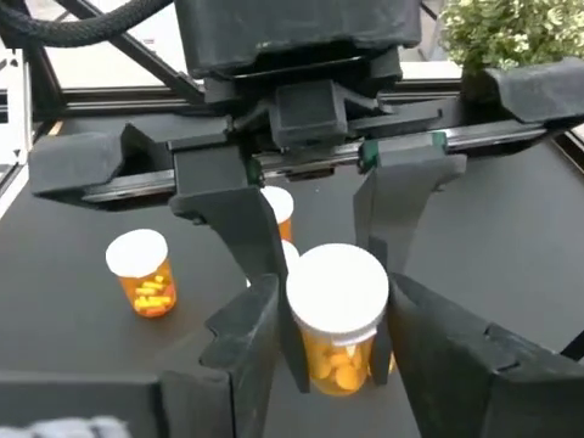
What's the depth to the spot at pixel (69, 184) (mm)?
The camera is 120 millimetres from the spot at pixel (69, 184).
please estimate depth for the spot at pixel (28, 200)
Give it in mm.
It's roughly 456 millimetres from the lens.
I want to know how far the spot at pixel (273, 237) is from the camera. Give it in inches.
5.1 inches.
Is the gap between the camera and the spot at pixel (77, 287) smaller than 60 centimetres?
Yes.
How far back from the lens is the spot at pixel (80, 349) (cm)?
Around 31.8 centimetres.
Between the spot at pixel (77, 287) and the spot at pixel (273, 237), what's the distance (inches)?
Roughly 12.1 inches in a straight line.
